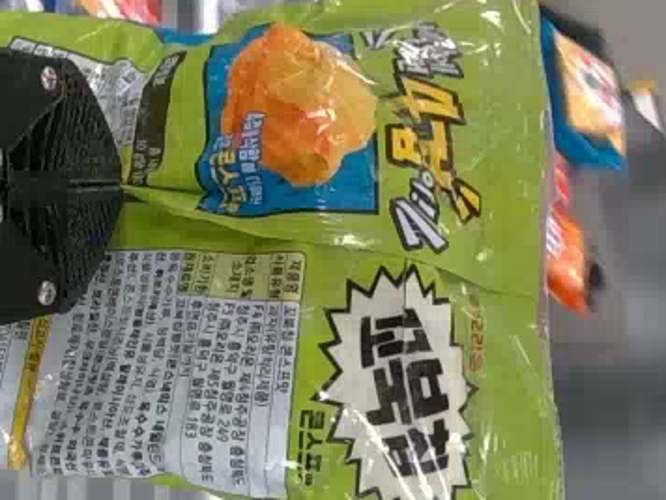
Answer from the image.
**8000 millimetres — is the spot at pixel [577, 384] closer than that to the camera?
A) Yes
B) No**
A

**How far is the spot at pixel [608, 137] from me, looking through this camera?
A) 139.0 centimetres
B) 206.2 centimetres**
A

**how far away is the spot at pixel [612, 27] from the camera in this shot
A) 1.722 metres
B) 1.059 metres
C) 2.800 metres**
A

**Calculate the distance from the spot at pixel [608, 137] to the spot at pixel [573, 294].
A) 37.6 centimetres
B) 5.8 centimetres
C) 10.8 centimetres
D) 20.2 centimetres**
A

